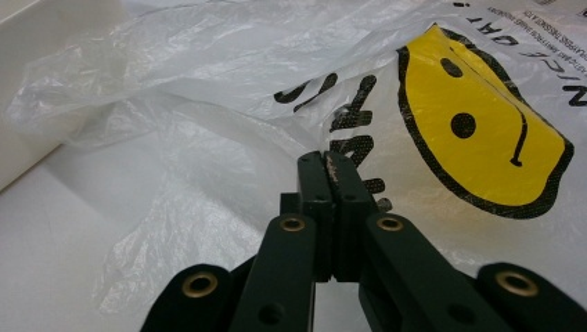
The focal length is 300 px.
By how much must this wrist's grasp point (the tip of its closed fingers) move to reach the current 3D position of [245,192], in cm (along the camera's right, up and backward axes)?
(-3.9, -1.1, -8.2)

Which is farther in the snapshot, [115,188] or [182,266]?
[115,188]

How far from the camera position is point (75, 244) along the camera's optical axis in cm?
19.6

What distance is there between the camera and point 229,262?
0.171m

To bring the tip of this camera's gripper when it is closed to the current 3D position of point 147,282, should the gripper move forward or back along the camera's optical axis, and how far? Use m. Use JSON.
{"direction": "forward", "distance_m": 0.058}

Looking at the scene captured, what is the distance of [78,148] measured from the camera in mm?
253

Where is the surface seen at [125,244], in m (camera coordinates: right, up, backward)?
(-0.106, -0.050, -0.190)

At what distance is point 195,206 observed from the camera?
19.8 centimetres

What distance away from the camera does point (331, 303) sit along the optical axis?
14.6 cm

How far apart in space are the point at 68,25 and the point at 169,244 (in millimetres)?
171

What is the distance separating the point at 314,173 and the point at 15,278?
0.215 m

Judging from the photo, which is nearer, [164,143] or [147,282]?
[147,282]

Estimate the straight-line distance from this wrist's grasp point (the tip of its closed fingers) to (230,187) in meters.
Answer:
0.101

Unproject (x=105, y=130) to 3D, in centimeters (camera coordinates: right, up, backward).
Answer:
(-15.7, 3.0, -25.2)

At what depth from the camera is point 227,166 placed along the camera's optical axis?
0.205m

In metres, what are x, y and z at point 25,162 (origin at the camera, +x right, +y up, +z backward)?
(-0.200, 0.002, -0.224)

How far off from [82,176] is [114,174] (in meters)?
0.028

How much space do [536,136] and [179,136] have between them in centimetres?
22.3

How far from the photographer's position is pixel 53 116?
0.222m

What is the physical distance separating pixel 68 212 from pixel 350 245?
0.222m

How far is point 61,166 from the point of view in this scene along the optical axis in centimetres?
24.5

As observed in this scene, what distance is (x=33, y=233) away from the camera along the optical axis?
20.8 cm

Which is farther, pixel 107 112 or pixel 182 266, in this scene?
pixel 107 112

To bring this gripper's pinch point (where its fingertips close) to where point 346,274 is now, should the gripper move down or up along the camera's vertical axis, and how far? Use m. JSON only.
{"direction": "down", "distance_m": 0.023}

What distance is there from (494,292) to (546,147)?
128 mm
